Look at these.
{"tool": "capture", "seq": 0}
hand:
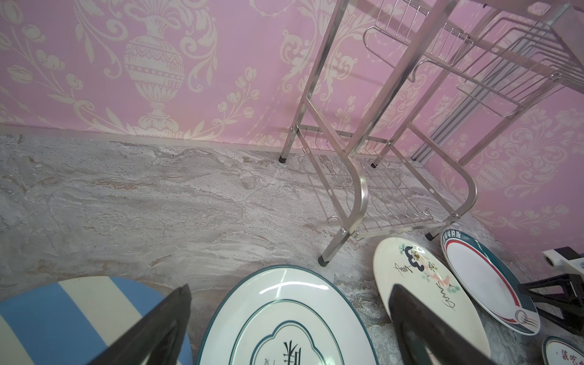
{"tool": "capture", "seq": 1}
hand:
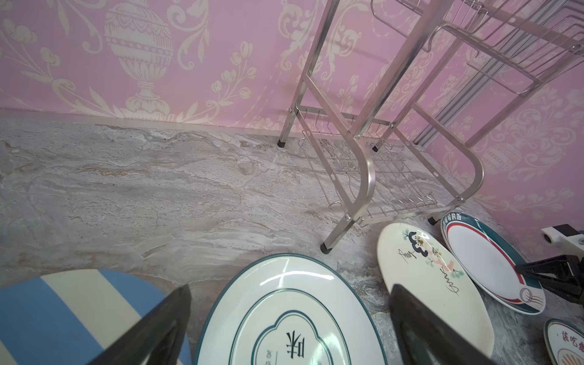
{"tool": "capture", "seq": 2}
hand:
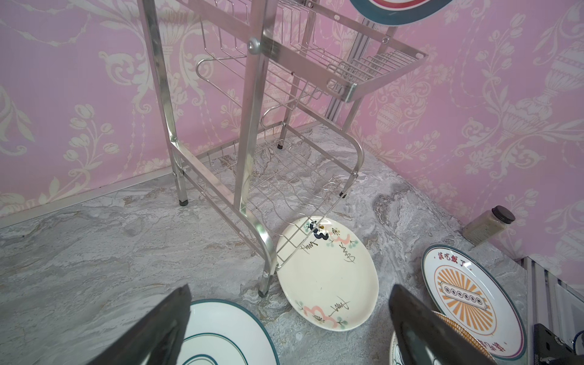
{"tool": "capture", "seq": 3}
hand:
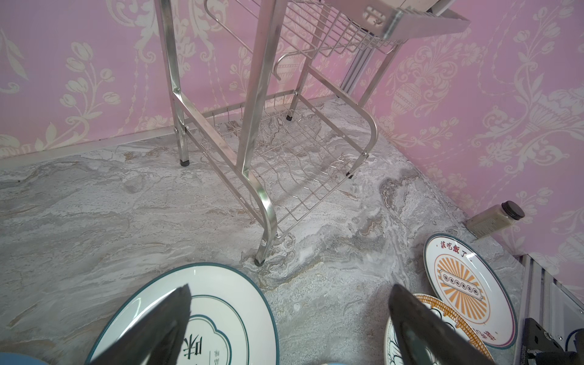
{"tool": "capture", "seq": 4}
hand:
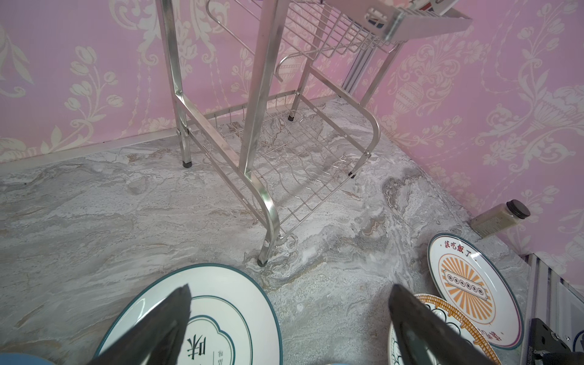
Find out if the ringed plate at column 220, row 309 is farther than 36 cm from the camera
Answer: No
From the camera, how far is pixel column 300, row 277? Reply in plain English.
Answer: As far as I can tell, pixel column 300, row 277 is 34.1 cm from the camera.
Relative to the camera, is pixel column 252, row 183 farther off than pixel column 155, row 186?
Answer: No
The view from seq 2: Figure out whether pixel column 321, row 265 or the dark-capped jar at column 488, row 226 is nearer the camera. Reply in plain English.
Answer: Between the dark-capped jar at column 488, row 226 and pixel column 321, row 265, the one more in the foreground is pixel column 321, row 265.
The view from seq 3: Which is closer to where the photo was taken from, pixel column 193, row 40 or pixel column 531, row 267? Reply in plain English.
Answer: Of pixel column 193, row 40 and pixel column 531, row 267, the shallower in depth is pixel column 193, row 40.
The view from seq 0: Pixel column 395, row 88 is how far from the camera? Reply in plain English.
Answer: From the lens, pixel column 395, row 88 is about 21.8 cm away.
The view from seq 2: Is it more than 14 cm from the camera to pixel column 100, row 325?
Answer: Yes
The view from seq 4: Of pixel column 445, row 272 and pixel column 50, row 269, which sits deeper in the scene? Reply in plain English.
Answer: Between pixel column 50, row 269 and pixel column 445, row 272, the one that lies farther from the camera is pixel column 445, row 272.
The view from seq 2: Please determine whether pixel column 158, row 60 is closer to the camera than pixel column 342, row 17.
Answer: Yes
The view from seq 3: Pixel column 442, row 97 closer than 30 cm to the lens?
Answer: No
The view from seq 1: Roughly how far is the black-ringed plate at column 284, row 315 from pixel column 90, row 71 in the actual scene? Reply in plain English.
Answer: Pixel column 90, row 71 lies at a distance from the black-ringed plate at column 284, row 315 of about 41.7 cm.
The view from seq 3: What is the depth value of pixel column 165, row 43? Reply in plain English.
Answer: The estimated depth of pixel column 165, row 43 from the camera is 24.7 cm.
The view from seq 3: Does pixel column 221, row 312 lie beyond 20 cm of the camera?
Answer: Yes
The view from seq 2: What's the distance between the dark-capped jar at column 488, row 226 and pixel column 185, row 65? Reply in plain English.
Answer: The actual distance between the dark-capped jar at column 488, row 226 and pixel column 185, row 65 is close to 77.0 cm.
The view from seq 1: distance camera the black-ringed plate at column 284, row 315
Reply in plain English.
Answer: The distance from the camera to the black-ringed plate at column 284, row 315 comes out to 23.8 cm.
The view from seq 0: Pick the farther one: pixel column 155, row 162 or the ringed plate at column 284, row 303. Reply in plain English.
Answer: Between pixel column 155, row 162 and the ringed plate at column 284, row 303, the more distant from the lens is pixel column 155, row 162.
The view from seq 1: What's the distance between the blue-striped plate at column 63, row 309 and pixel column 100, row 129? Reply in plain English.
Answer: The real-world distance between the blue-striped plate at column 63, row 309 and pixel column 100, row 129 is approximately 23.8 cm.
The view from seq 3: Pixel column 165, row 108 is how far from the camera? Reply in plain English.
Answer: From the lens, pixel column 165, row 108 is about 42.9 cm away.
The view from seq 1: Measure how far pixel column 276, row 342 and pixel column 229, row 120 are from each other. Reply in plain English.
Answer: The 3D distance between pixel column 276, row 342 and pixel column 229, row 120 comes to 37.7 cm.
